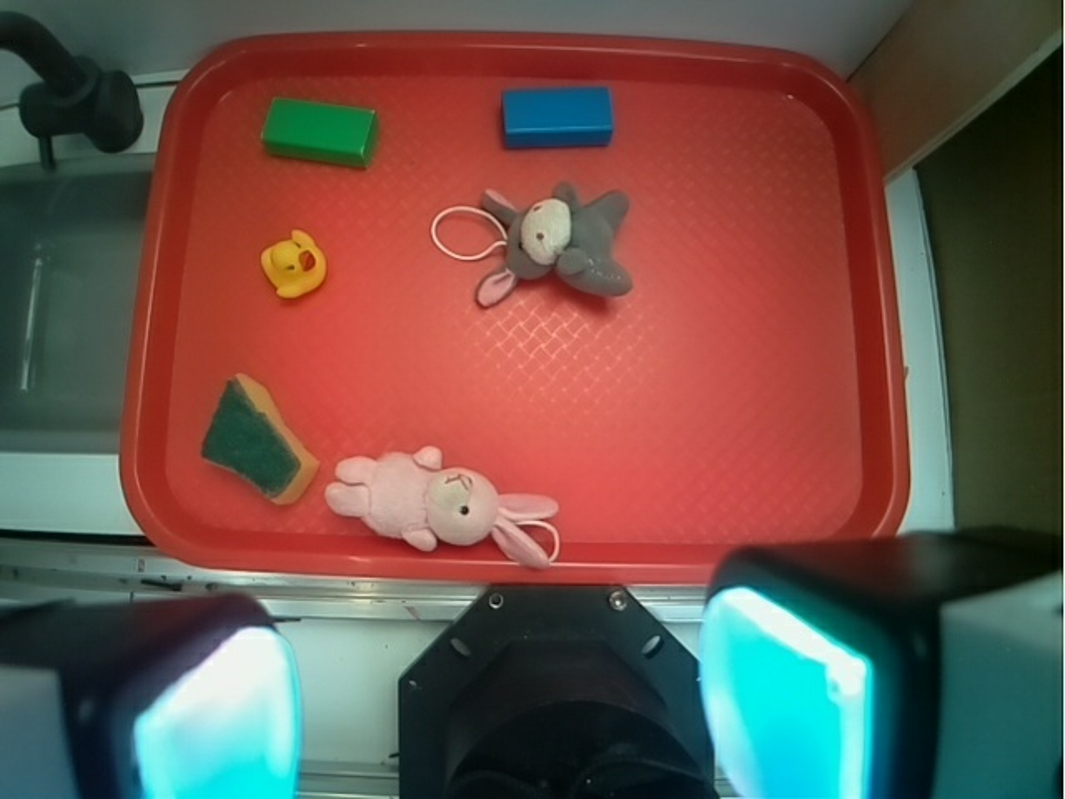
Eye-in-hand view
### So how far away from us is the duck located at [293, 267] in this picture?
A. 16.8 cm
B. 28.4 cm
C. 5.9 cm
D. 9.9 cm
B.

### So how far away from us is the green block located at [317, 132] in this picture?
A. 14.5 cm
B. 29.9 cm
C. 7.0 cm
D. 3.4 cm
B.

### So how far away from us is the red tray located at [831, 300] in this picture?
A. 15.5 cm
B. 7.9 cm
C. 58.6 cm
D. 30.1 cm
D.

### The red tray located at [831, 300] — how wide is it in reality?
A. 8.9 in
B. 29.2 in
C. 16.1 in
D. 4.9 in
C.

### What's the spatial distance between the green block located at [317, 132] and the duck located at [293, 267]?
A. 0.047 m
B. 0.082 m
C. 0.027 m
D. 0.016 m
B.

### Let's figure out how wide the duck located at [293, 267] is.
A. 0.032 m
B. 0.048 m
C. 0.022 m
A.

